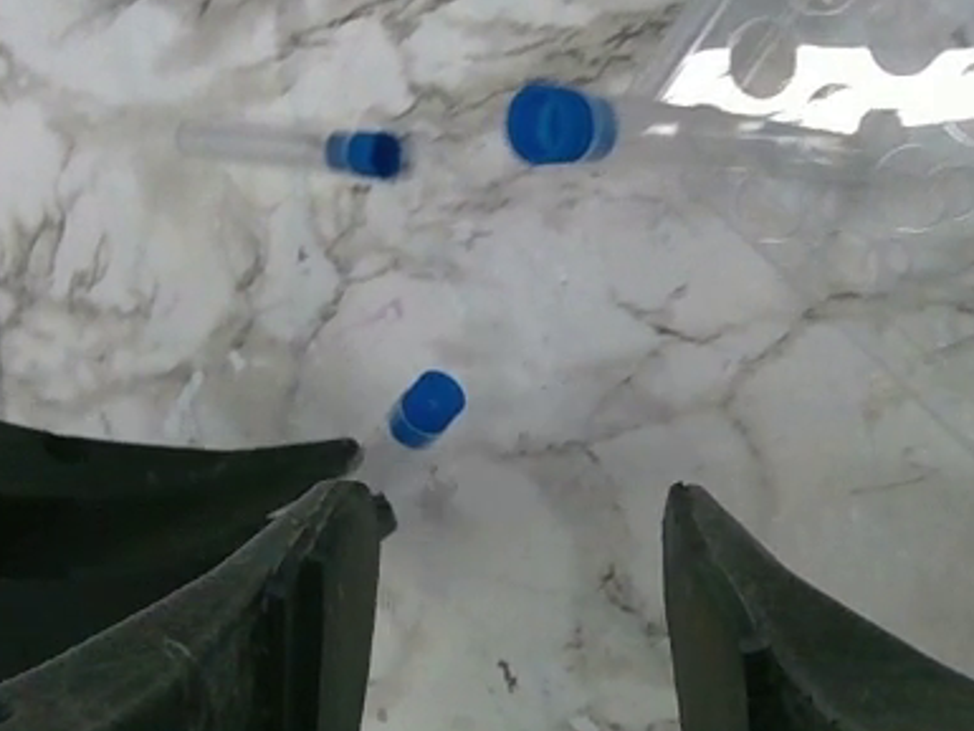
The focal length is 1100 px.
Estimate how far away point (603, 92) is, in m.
0.264
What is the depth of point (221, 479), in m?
0.242
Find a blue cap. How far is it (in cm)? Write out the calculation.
Position in the image: (560, 120)
Edge pixels: (507, 123), (616, 123)
Size in pixels = 616 − 507 = 109 px
Physical size ≈ 1.8 cm
Depth = focal length × physical size ÷ size in pixels = 1100 × 1.8 ÷ 109 = 18.2 cm
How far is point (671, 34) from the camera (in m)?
0.253
